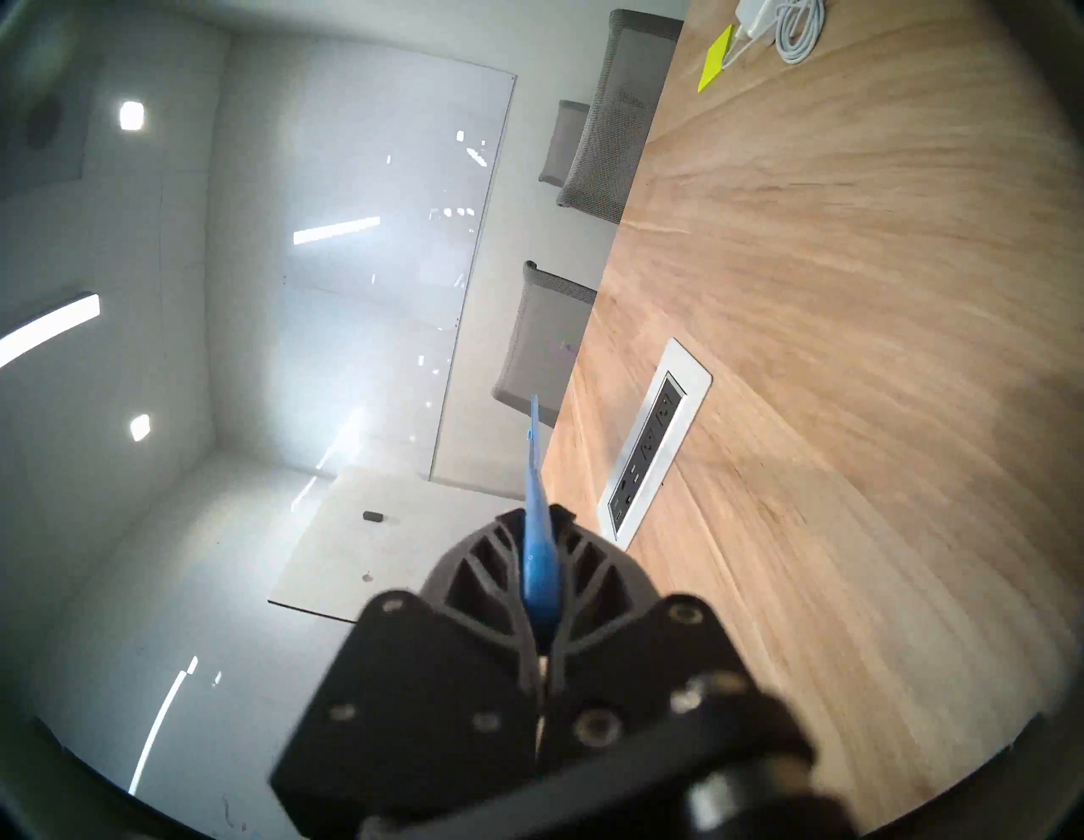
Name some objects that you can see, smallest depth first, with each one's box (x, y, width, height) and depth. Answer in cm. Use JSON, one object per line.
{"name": "power outlet panel", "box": [597, 339, 114, 210], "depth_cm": 40.0}
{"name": "yellow sticky note", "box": [698, 25, 35, 67], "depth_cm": 47.3}
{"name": "gray mesh chair", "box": [557, 9, 125, 215], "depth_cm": 76.3}
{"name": "gray mesh chair", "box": [492, 261, 104, 166], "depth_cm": 108.9}
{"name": "gray mesh chair", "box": [539, 100, 50, 88], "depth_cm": 208.6}
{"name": "whiteboard", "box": [207, 36, 307, 441], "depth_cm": 234.0}

